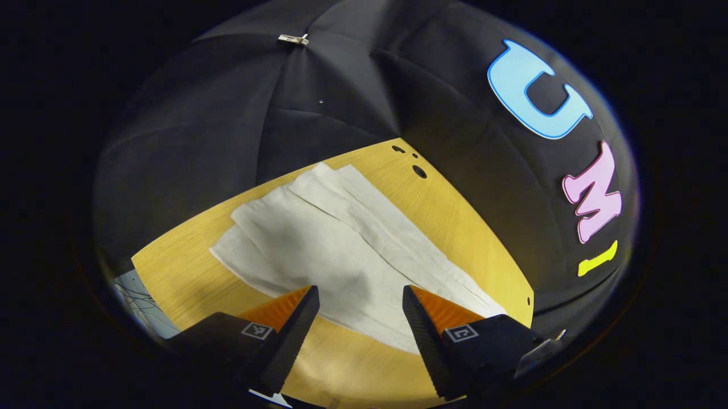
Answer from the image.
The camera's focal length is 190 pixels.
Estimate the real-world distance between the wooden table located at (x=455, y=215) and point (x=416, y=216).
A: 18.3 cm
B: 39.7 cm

A

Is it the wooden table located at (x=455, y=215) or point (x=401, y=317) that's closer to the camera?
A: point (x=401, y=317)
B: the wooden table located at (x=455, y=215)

A

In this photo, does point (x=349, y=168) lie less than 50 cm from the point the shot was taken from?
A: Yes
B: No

A

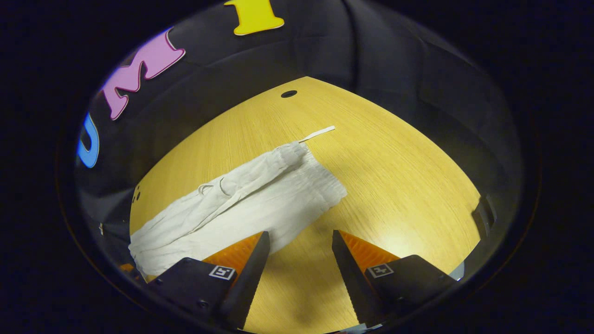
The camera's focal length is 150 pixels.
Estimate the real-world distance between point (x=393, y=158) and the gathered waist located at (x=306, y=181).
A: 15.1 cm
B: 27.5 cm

A

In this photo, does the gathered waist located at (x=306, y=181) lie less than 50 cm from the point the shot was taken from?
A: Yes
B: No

A

